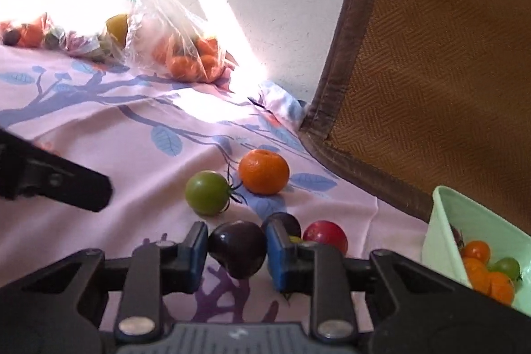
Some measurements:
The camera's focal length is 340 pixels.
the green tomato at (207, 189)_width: 2.8 cm.
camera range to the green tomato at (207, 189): 20.3 cm.
